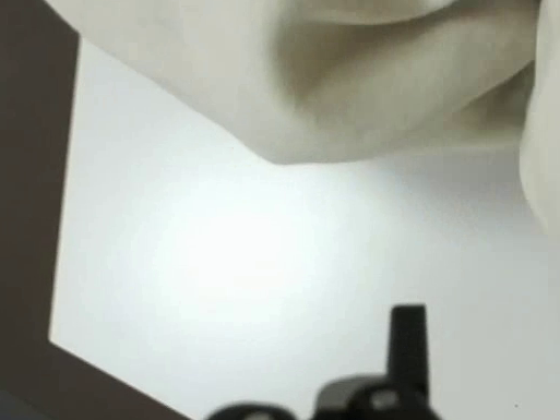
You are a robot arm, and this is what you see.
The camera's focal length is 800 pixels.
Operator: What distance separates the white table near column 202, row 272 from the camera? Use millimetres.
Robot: 489
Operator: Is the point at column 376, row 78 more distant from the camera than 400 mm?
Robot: no
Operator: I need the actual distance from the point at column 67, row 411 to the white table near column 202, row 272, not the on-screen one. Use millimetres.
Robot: 1943
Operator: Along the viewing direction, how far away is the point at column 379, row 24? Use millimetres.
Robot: 260
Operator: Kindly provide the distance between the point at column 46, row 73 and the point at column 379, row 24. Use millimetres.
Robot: 1680
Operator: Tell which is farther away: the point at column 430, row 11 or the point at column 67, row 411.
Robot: point at column 67, row 411
